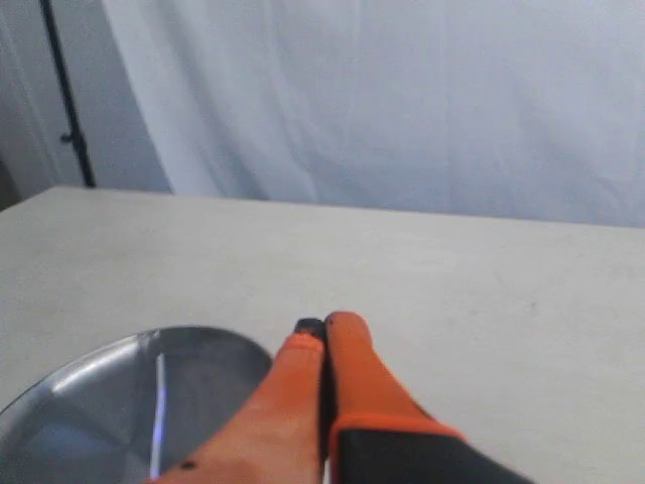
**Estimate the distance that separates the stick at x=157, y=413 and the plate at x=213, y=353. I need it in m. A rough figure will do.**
0.07

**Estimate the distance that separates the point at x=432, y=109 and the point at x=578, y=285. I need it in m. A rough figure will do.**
0.36

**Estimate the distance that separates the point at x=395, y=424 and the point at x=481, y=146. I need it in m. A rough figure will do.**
0.73

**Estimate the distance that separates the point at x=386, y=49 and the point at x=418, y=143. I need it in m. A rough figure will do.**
0.15

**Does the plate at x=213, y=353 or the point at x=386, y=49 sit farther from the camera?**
point at x=386, y=49

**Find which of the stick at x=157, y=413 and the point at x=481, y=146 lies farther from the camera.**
point at x=481, y=146

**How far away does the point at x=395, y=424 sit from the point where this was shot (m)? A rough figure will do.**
0.07

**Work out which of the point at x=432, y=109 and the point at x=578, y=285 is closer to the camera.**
point at x=578, y=285

